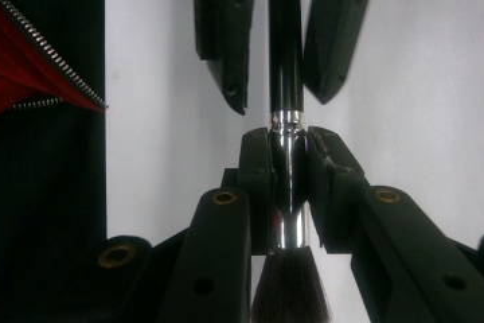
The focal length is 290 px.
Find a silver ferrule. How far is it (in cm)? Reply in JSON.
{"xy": [288, 143], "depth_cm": 8.8}
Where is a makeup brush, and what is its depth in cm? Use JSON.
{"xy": [289, 300], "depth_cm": 8.5}
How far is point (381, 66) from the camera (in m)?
0.17
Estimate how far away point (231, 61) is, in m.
0.09
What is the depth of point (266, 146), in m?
0.09
